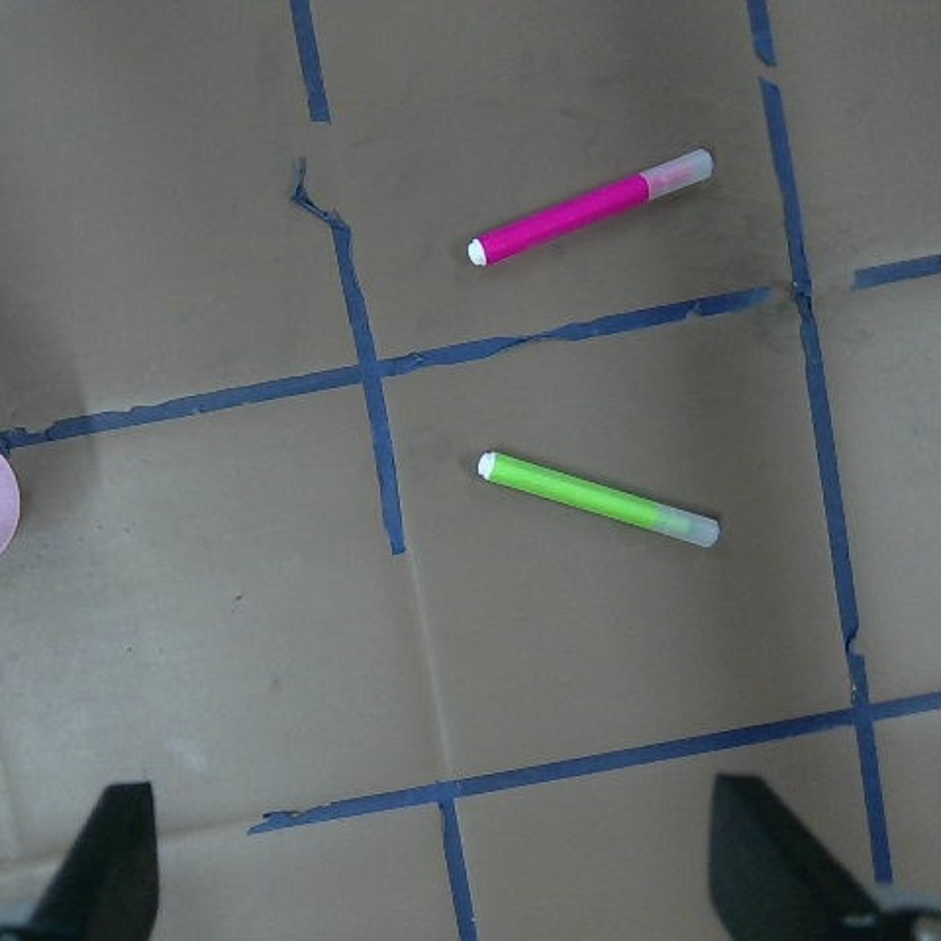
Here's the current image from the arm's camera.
[request] If you want to line up with the pink pen, is it a left or a right move?
[reply] right
[request] How far in front of the tool tip does the pink pen sit along the gripper's pointing direction, ignoring sideways offset (cm)?
[reply] 33.2 cm
